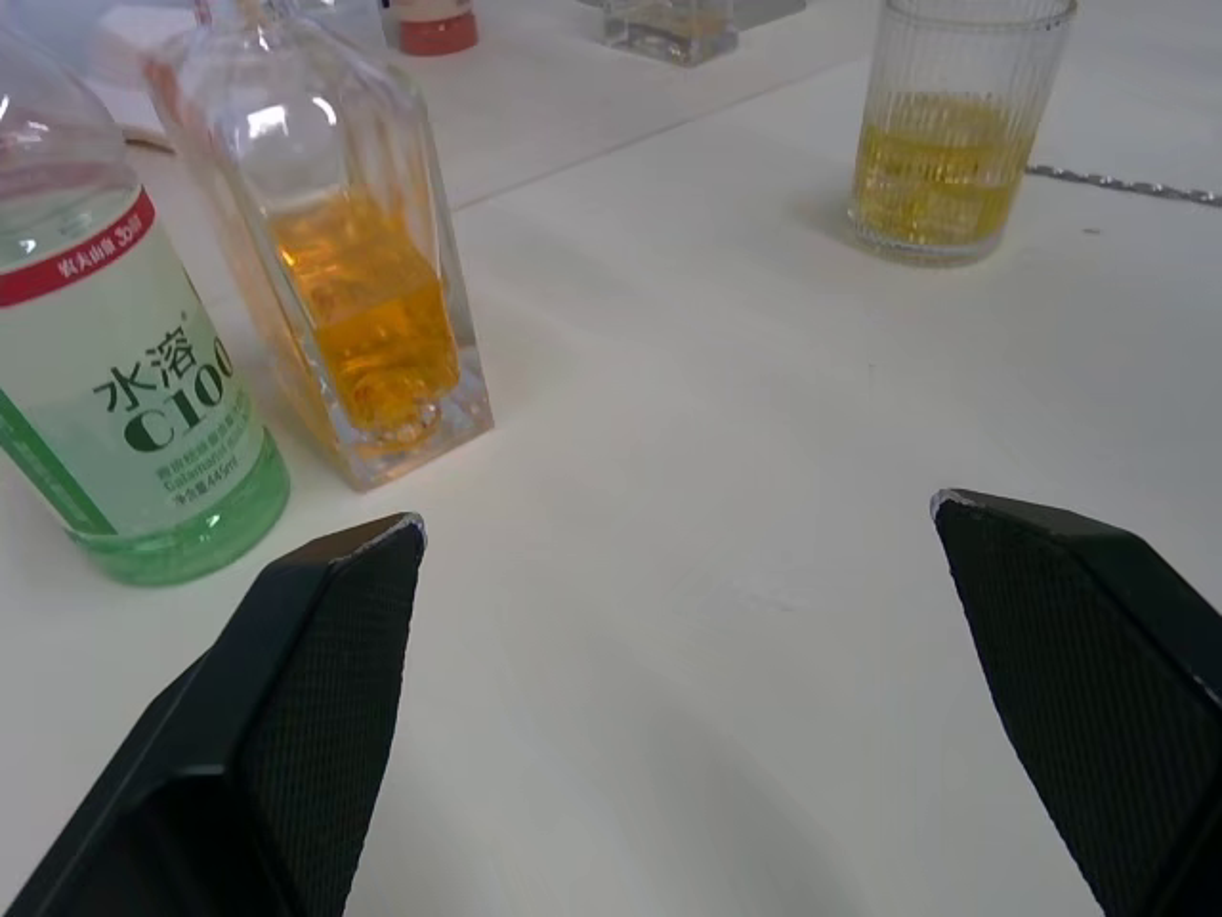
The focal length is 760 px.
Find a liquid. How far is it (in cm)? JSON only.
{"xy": [940, 172], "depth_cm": 30.2}
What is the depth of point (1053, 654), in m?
0.077
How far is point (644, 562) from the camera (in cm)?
22.1
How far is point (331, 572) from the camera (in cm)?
7.3
